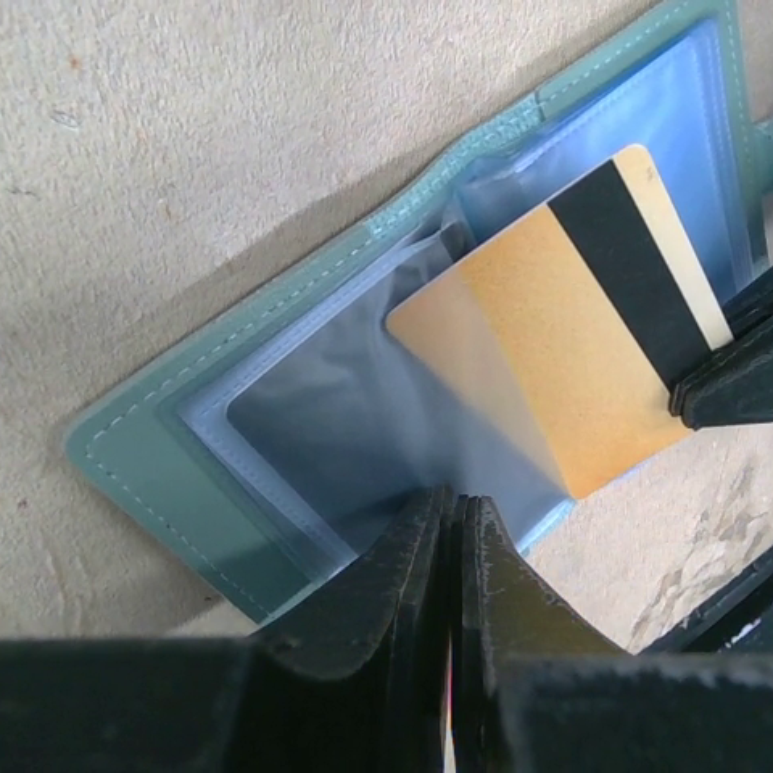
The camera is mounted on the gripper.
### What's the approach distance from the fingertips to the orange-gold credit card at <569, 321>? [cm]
2.1 centimetres

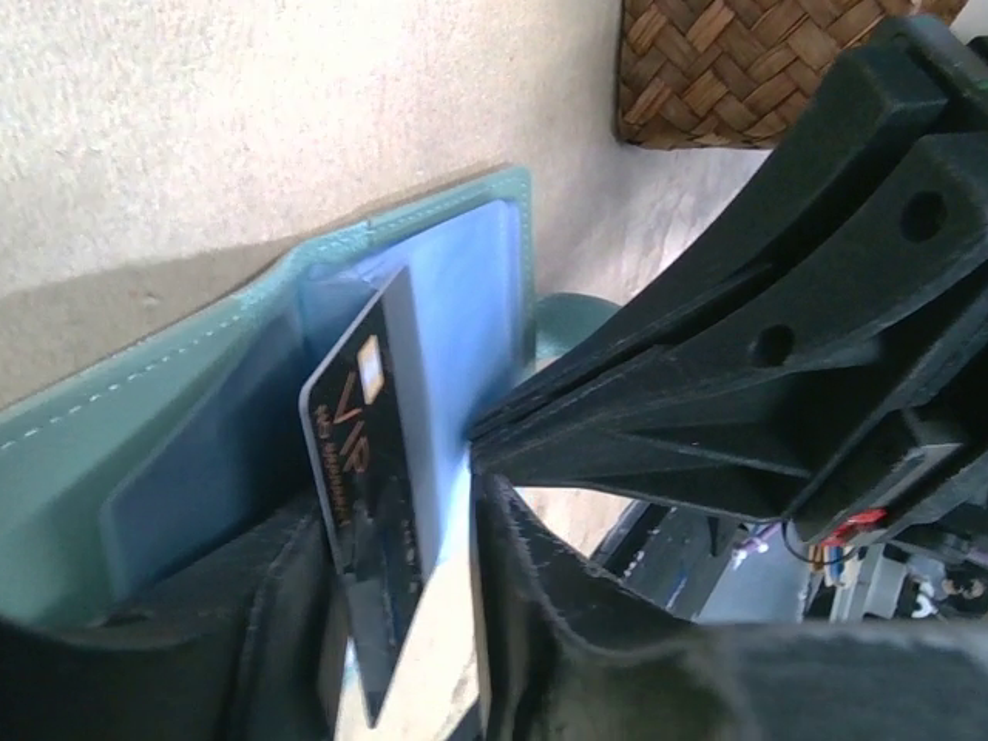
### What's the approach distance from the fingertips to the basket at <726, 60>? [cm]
11.6 centimetres

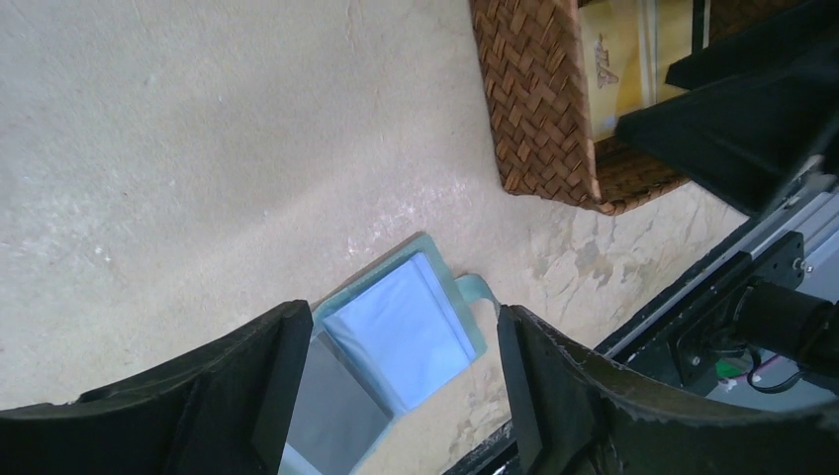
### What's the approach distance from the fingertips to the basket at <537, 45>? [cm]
12.1 centimetres

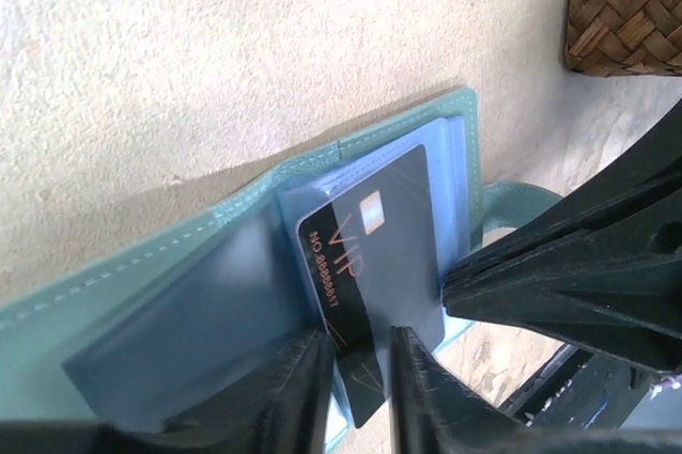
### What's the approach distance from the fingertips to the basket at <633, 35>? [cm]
9.8 centimetres

